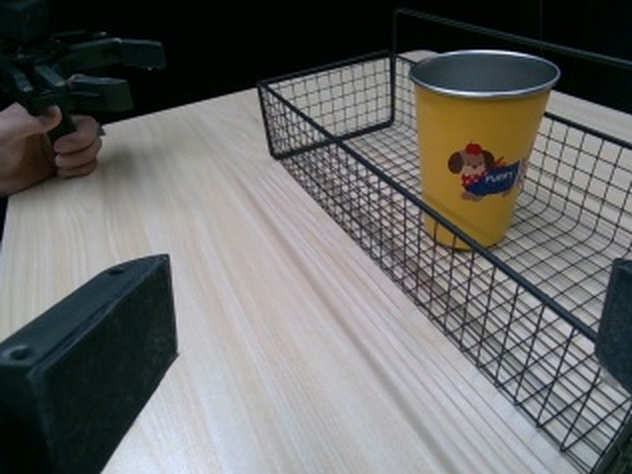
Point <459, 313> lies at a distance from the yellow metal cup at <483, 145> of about 9.9cm.
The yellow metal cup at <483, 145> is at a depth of 23.7cm.
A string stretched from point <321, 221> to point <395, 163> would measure 10.9cm.
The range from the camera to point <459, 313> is 25.6cm.
